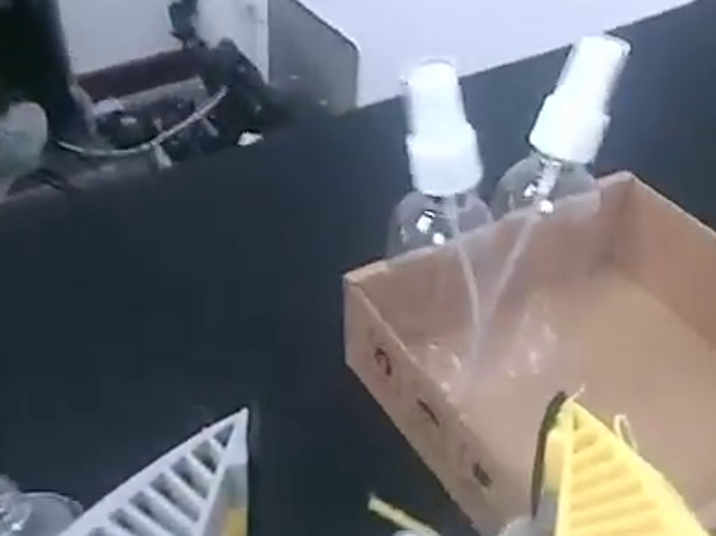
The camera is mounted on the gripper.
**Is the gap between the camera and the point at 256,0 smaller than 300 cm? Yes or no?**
Yes.

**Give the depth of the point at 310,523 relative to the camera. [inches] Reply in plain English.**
Measured from the camera, the point at 310,523 is 12.1 in away.

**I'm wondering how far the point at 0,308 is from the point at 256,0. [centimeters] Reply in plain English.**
Measured in 3D, the distance from the point at 256,0 to the point at 0,308 is 122.9 cm.

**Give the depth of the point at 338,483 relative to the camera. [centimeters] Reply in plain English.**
From the lens, the point at 338,483 is about 32.0 cm away.

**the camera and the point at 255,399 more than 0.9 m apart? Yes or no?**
No.

